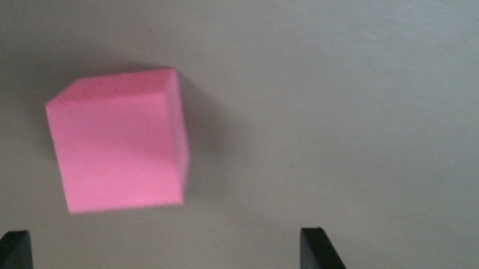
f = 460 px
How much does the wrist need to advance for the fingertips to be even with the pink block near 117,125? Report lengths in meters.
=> 0.063m
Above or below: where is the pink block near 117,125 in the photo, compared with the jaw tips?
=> above
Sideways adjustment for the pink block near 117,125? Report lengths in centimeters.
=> left: 2.8cm
